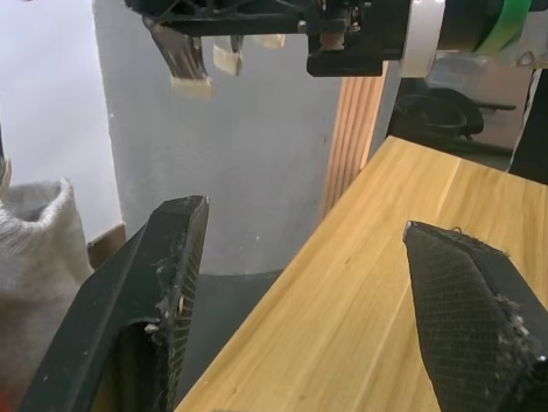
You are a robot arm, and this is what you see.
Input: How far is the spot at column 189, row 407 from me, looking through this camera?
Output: 296 millimeters
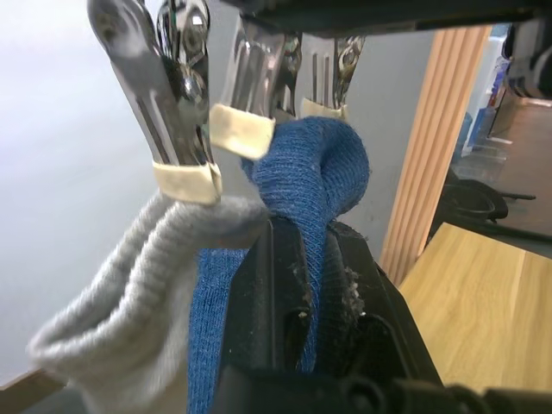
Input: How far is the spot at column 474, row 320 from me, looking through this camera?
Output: 318 millimeters
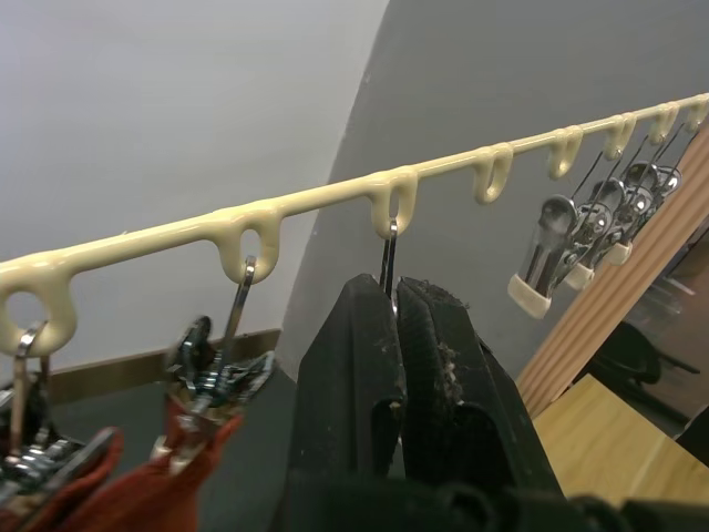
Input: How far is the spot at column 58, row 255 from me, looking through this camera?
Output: 91 millimeters
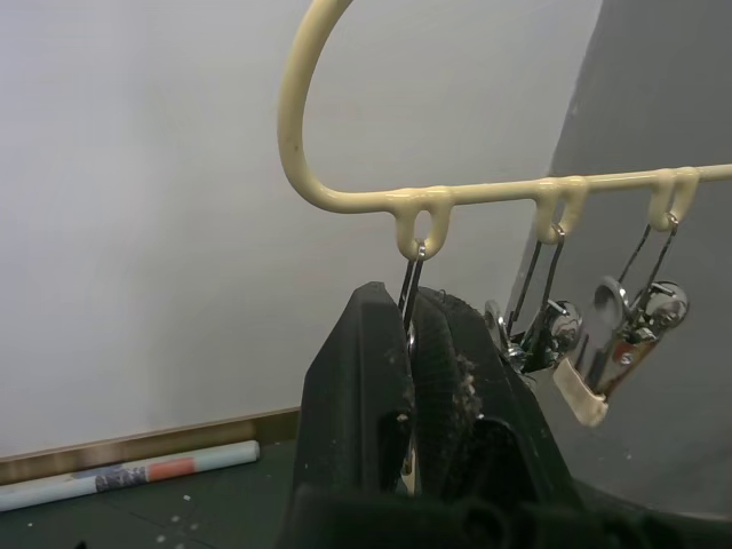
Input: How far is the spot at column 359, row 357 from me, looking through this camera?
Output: 70 millimeters
